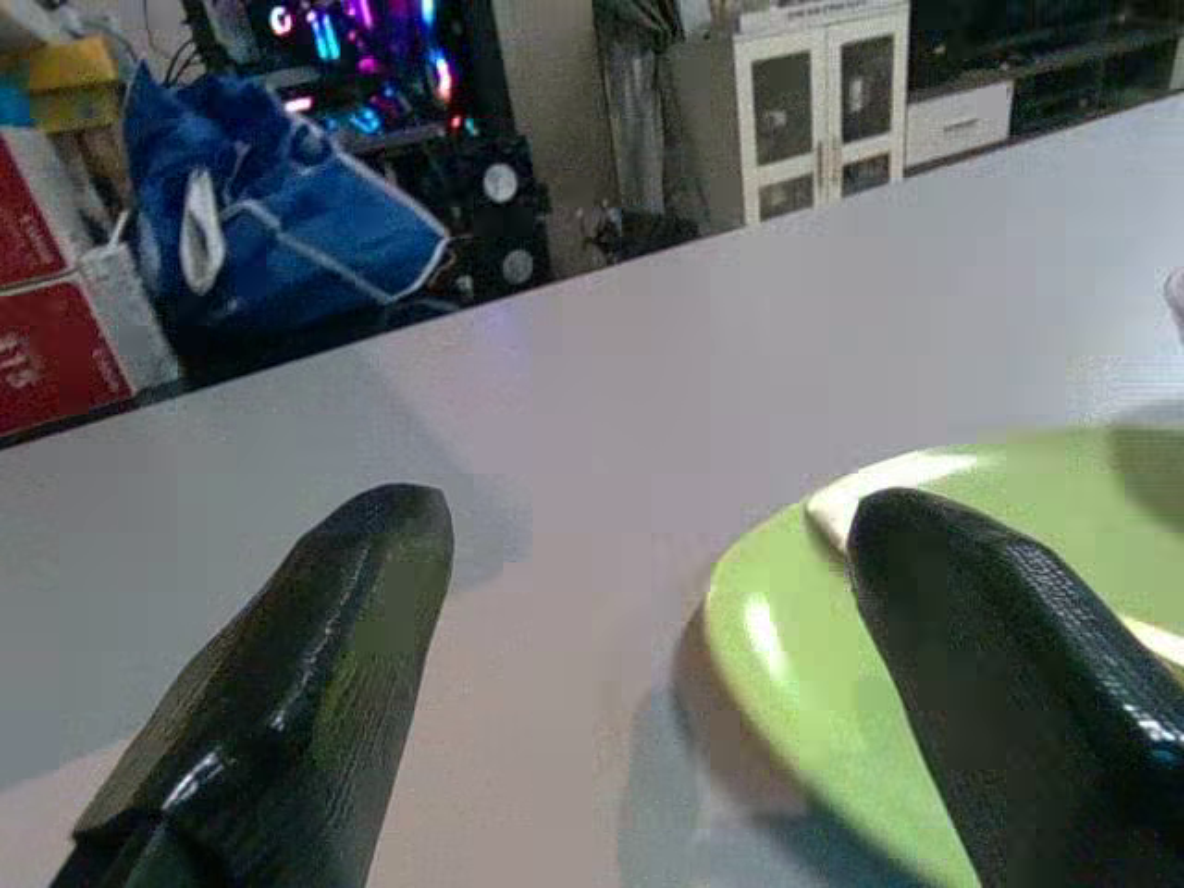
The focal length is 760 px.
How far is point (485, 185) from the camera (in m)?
0.976
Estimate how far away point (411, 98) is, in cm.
117.8
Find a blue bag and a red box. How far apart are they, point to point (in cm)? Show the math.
Blue bag: pixel (272, 235), depth ≈ 68.5 cm
Red box: pixel (60, 365), depth ≈ 58.9 cm
Gap across the image ≈ 17.9 cm
Depth gap = 68.5 - 58.9 = 9.6 cm
Total distance = √(gap across the image² + depth gap²) = √(17.9² + 9.6²) = 20.3 cm
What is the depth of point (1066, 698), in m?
0.062
